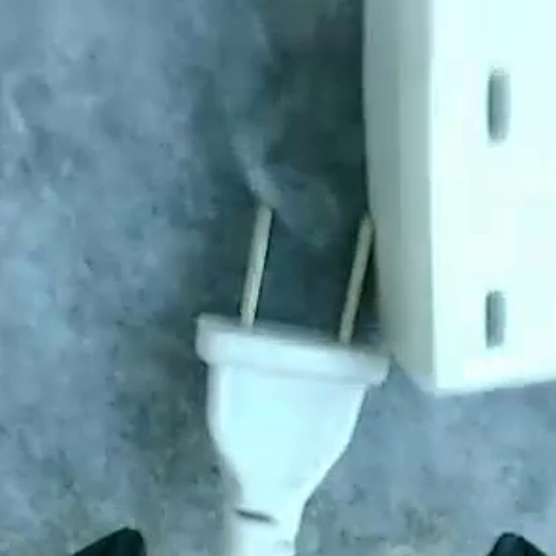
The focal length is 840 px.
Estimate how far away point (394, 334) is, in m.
0.101
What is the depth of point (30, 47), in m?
0.097
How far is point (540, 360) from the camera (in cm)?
9.5
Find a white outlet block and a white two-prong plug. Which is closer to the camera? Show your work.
White outlet block: at (534, 64), depth ≈ 8.1 cm
White two-prong plug: at (289, 388), depth ≈ 10.7 cm
Compare the depths: 8.1 < 10.7
Closer to the camera: white outlet block
